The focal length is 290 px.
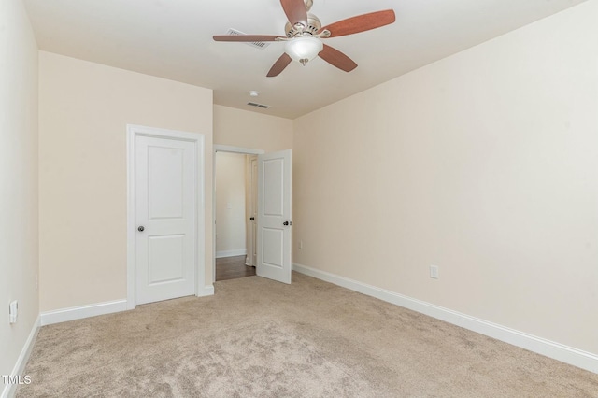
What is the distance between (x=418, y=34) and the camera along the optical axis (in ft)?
8.54

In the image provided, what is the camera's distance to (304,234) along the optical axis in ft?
16.7

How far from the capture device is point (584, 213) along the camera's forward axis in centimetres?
220

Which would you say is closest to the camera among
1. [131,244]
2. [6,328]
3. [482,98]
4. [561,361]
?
[6,328]

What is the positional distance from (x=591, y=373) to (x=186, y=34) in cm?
420

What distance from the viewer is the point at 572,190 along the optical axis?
226cm

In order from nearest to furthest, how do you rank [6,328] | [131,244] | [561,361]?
[6,328], [561,361], [131,244]

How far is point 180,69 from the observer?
10.9 feet

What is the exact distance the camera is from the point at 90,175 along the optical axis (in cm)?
316

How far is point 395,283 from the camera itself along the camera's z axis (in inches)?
139

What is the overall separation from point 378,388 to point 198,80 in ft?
12.1

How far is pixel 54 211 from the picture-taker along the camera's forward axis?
2.97m

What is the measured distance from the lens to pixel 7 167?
182 centimetres

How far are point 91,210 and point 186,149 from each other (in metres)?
1.28

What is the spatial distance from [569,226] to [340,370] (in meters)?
2.09

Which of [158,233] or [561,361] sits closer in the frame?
[561,361]

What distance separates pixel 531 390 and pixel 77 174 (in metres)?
4.34

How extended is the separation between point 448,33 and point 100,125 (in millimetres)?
3657

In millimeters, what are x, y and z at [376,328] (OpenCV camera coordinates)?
(754, 1265, 2838)

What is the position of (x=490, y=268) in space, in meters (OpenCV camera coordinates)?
(1.78, 0.65, 2.70)

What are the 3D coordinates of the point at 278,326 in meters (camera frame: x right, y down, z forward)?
(-0.20, 1.26, 2.88)

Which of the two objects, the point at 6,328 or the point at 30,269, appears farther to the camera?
the point at 30,269

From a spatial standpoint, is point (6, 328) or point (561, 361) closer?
point (6, 328)
